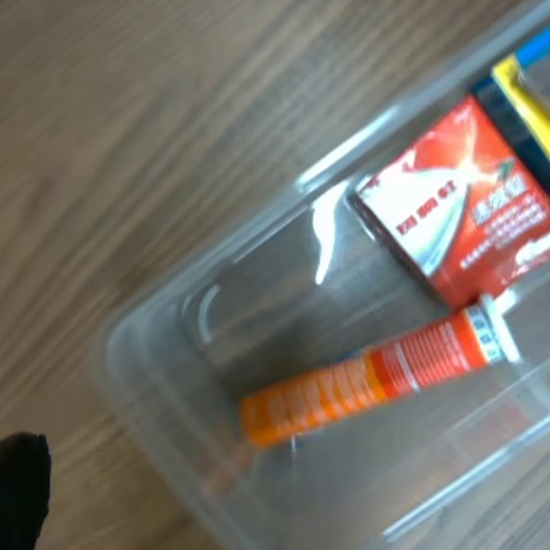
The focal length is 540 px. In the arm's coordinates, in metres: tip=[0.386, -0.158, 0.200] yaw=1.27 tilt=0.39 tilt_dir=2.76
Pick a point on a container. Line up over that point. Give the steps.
Container: at (297, 290)
Going straight down, the gripper lands at: (292, 309)
Error right in the image ≈ 0.002 m
Error up in the image ≈ 0.010 m
Image right, in the arm's axes = (cos(yaw), sin(yaw)) = (cos(1.27), sin(1.27)) = (0.296, 0.955)
Image up, in the arm's axes = (-sin(yaw), cos(yaw)) = (-0.955, 0.296)
Move = error right × image right + error up × image up = 0.002 × (0.296, 0.955) + 0.010 × (-0.955, 0.296) = (-0.009, 0.005) m
Target = tip + move = (0.386, -0.158) + (-0.009, 0.005) = (0.377, -0.153) m
Distance to move = √((-0.009)² + 0.005²) = 0.010 m
Lined up to begin with (within 0.02 m)? 0.010 < 0.02, so yes
